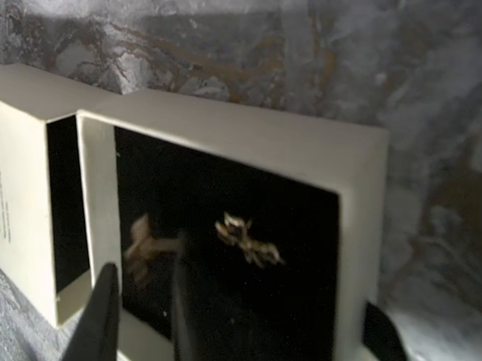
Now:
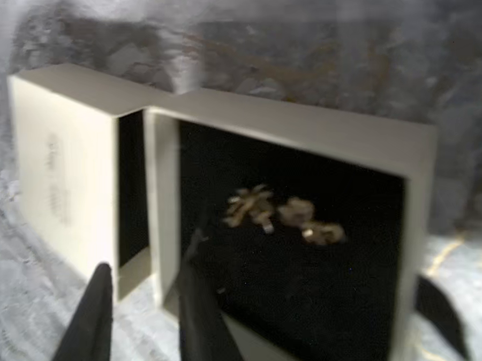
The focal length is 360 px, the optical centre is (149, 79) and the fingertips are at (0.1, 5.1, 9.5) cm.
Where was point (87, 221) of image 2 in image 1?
[26, 236]
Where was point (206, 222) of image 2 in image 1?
[147, 240]
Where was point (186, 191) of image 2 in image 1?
[125, 205]
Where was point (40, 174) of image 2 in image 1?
out of view
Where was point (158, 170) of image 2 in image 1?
[91, 182]
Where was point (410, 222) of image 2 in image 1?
[345, 244]
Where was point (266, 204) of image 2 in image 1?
[204, 220]
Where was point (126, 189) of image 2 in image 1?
[63, 201]
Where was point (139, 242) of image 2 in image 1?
[83, 260]
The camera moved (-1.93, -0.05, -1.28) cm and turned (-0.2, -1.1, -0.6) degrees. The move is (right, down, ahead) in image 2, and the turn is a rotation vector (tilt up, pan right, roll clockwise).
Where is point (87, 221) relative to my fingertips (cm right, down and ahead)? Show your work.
Same point in image 1: (26, 236)
Lens distortion: small
Without the rotation = (26, 236) rotated by (0.2, 1.1, 0.6) degrees = (32, 232)
Shift in x = 32 − 87 = -55 px
Pixels from centre = 32 − 149 = -117 px
Depth = (focal length × move right − pixels from centre × move ahead) / shift = (360 × (-1.93) − (-117) × (-1.28)) / (-55) = (-694.8 − 149.76) / (-55) = -844.56 / (-55) = 15.4 cm
Right of the camera ≈ -2.6 cm
Down from the camera ≈ 5.7 cm
From the fingertips = (right, down, depth) − fingertips = (-2.6, 5.7, 15.4) − (0.1, 5.1, 9.5) = (-2.7, 0.6, 5.9) cm
If I closed now, would that point be between the fingertips? no
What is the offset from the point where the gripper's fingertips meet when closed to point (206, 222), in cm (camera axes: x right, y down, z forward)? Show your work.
Same point in image 1: (147, 240)
Lens distortion: small
Without the rotation = (147, 240) rotated by (0.2, 1.1, 0.6) degrees = (152, 239)
Shift in x = 152 − 206 = -54 px
Pixels from centre = 152 − 149 = 3 px
Depth = (focal length × move right − pixels from centre × move ahead) / shift = (360 × (-1.93) − 3 × (-1.28)) / (-54) = (-694.8 − (-3.84)) / (-54) = -690.96 / (-54) = 12.8 cm
Right of the camera ≈ 2.0 cm
Down from the camera ≈ 4.8 cm
From the fingertips = (right, down, depth) − fingertips = (2.0, 4.8, 12.8) − (0.1, 5.1, 9.5) = (1.9, -0.3, 3.3) cm
If I closed now, would that point be between the fingertips? no
